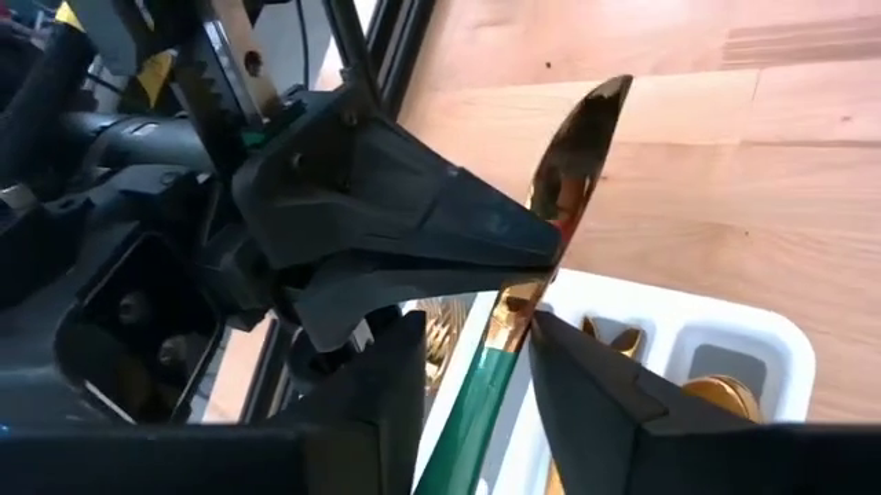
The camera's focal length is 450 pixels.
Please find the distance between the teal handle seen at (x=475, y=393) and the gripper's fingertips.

0.015 metres

